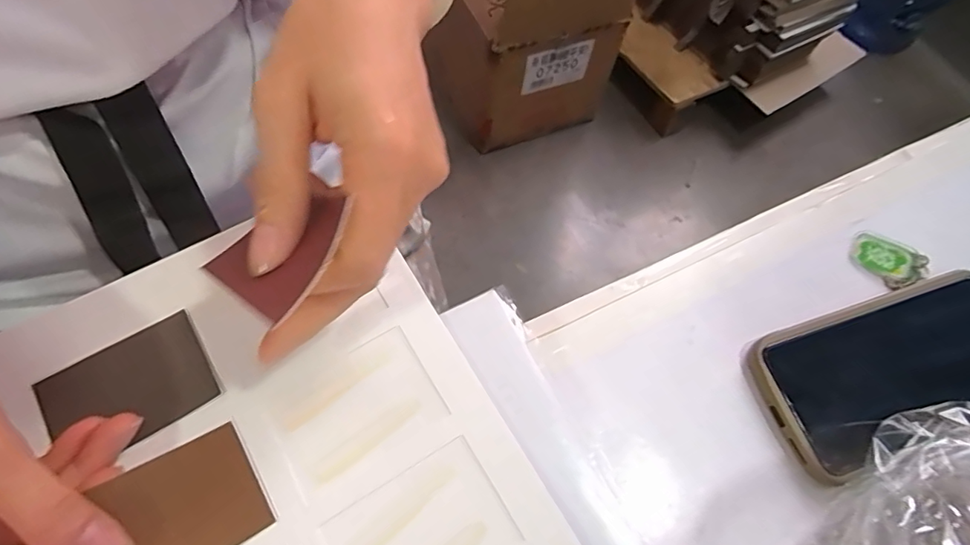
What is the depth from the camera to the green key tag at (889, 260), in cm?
33.2
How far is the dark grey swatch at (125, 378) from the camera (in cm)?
23.2
